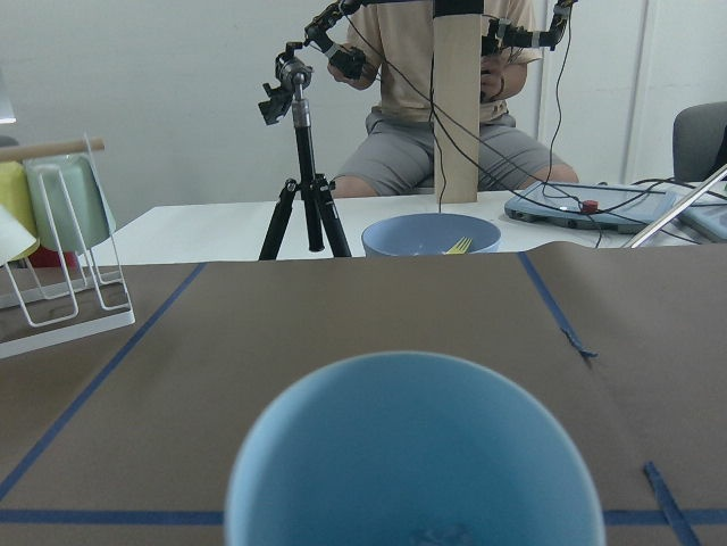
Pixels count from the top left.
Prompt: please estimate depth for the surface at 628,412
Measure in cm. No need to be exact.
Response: 37cm

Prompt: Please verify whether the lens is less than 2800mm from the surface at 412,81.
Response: yes

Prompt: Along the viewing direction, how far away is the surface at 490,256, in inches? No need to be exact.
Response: 25in

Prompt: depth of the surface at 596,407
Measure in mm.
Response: 374mm

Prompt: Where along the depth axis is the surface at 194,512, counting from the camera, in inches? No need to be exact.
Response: 12in

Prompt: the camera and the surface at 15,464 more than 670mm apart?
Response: no

